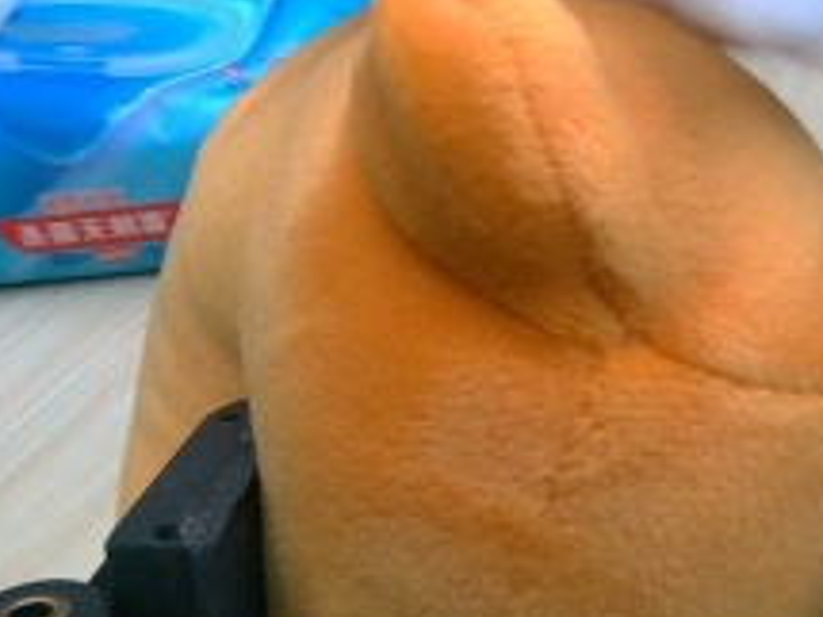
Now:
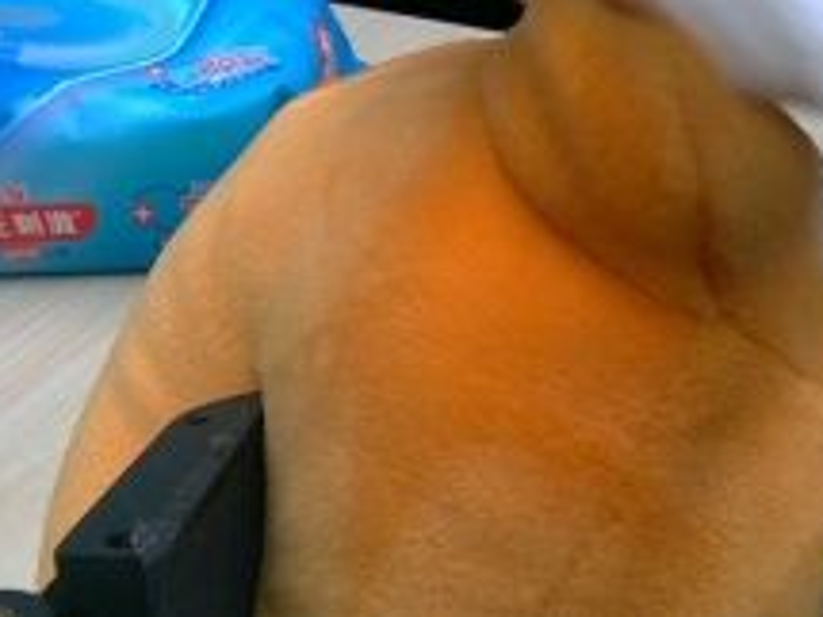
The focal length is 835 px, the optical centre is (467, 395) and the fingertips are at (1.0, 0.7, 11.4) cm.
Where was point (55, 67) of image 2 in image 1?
[139, 75]
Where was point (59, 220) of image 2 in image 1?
[151, 220]
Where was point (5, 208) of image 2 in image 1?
[102, 212]
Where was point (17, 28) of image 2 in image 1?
[101, 43]
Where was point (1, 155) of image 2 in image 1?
[97, 162]
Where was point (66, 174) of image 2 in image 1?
[156, 175]
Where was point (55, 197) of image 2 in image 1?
[147, 198]
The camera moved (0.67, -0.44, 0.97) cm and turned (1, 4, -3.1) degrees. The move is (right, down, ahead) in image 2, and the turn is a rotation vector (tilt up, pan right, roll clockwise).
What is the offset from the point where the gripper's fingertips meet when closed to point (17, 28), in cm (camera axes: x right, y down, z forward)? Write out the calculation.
In image 1: (101, 43)
Lens distortion: small, but the parallax is too slight for a reliable depth
Depth ≈ 25.4 cm
Right of the camera ≈ -13.8 cm
Down from the camera ≈ -11.3 cm
From the fingertips = (right, down, depth) - fingertips = (-13.8, -11.3, 25.4) - (1.0, 0.7, 11.4) = (-14.8, -12.0, 14.0) cm
Would closing now pinch that exact spot? no
